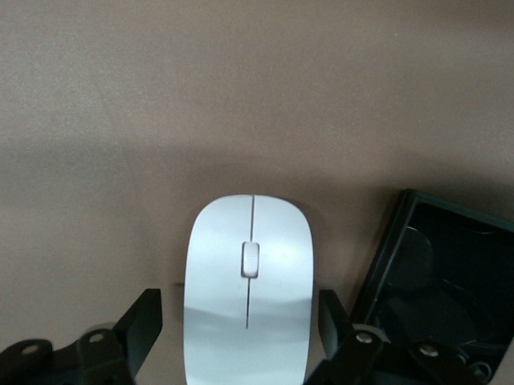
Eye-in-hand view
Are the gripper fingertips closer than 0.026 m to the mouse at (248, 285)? No.
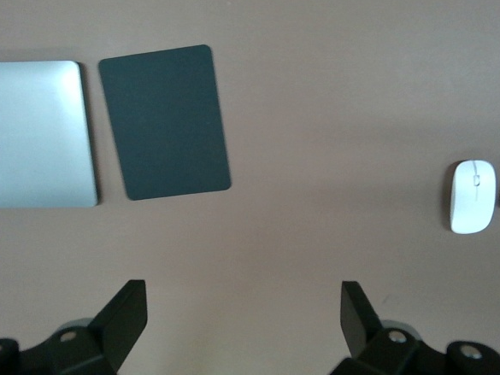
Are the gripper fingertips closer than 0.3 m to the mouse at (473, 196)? No.
